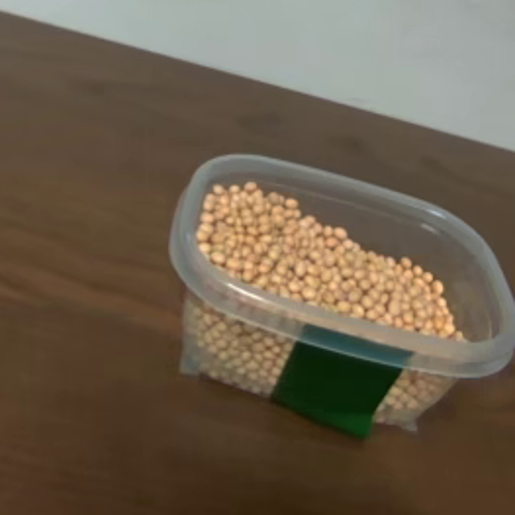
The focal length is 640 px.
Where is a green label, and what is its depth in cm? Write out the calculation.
Pixel: (335, 384)
Edge pixels: (291, 351), (382, 397)
Size in pixels = √((382 - 291)² + (397 - 351)²) = 102 px
Real size ≈ 4.6 cm
Depth = focal length × real size / size in pixels = 640 × 4.6 / 102 = 28.9 cm
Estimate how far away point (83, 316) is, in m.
0.318
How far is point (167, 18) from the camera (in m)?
0.598
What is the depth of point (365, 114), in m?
0.601
